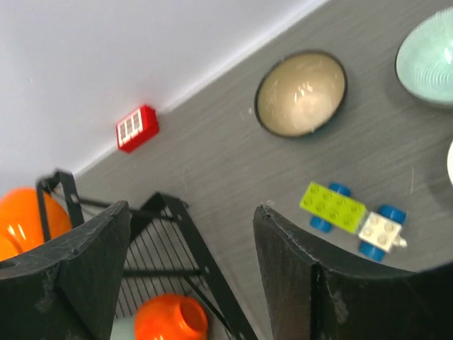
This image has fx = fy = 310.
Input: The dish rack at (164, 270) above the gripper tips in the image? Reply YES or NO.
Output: NO
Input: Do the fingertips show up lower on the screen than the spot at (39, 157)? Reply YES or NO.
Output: YES
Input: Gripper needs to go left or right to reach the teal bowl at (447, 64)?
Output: right
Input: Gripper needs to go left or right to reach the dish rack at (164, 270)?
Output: left
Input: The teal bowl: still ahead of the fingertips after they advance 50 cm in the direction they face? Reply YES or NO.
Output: NO
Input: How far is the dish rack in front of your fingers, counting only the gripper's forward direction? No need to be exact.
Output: 6 cm
